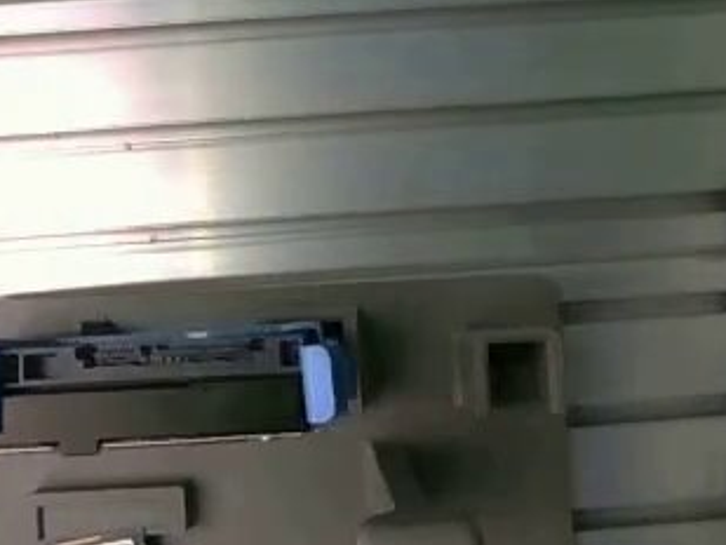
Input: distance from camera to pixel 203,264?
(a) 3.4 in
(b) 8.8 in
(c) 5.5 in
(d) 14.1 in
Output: d
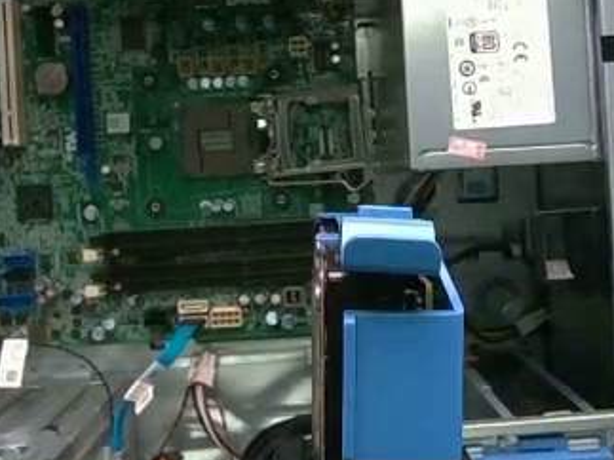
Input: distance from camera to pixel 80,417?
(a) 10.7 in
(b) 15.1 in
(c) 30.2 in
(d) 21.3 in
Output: b
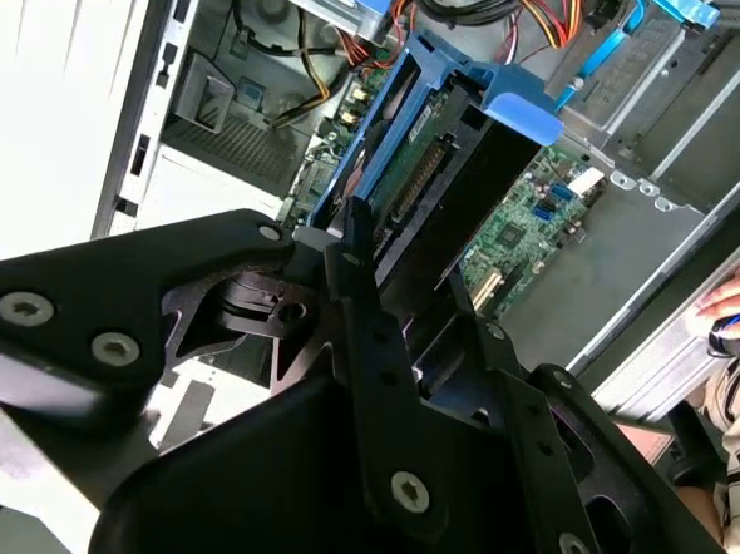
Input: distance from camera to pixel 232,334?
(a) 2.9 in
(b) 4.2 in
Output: b
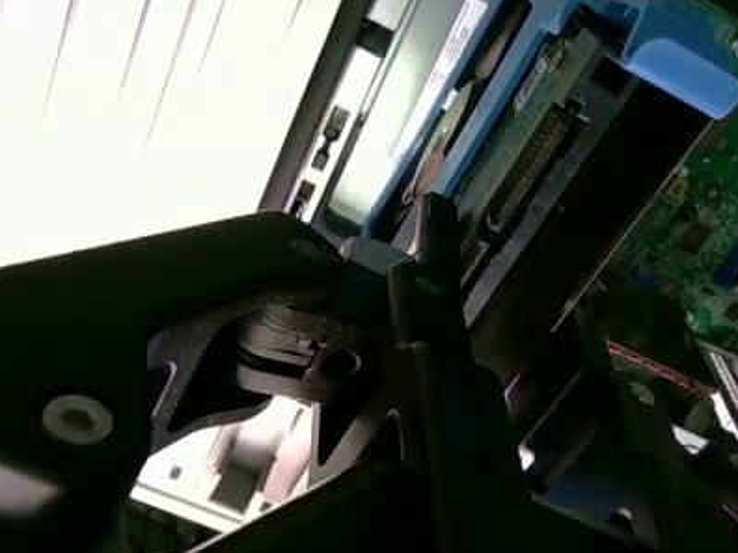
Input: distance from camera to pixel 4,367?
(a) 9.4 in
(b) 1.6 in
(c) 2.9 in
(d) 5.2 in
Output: c
